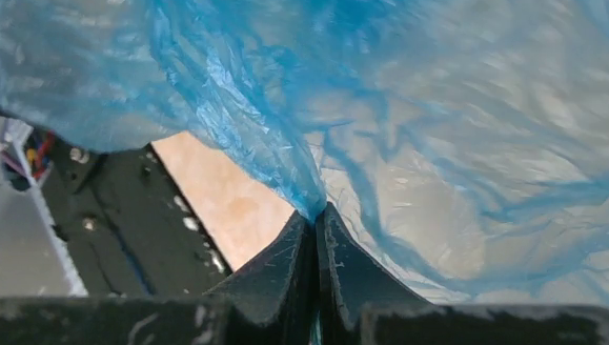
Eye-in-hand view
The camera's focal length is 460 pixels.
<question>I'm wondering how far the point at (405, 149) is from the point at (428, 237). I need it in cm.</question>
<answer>4.2 cm</answer>
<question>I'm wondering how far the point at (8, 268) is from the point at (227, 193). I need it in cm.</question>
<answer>26.1 cm</answer>
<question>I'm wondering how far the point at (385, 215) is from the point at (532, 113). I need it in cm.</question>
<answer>8.0 cm</answer>
